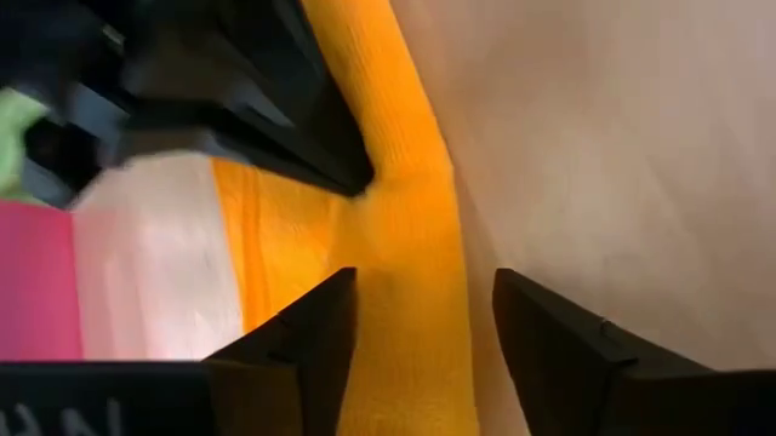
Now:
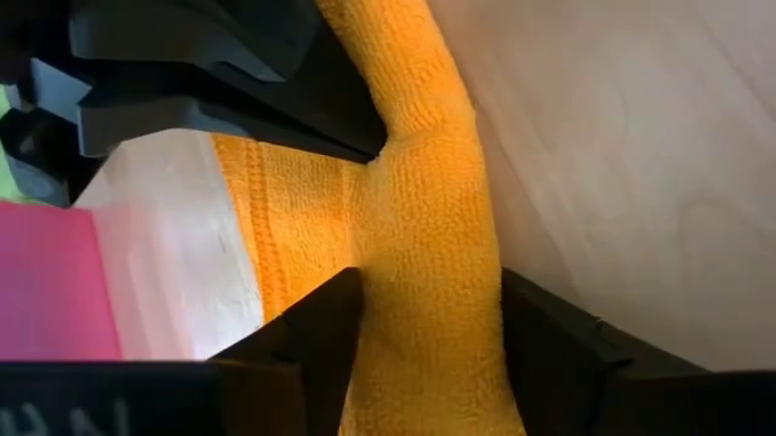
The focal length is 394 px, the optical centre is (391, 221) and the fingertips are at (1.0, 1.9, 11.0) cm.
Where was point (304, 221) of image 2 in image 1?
[293, 244]
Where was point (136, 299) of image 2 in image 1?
[108, 302]
